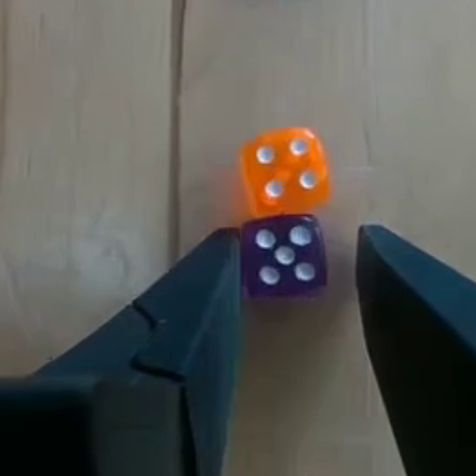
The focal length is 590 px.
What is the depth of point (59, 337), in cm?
10.7
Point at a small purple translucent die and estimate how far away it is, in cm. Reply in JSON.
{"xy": [284, 255], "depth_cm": 10.2}
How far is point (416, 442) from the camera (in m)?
0.08
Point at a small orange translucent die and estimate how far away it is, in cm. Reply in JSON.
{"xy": [287, 173], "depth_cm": 10.2}
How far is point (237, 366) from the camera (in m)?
0.11
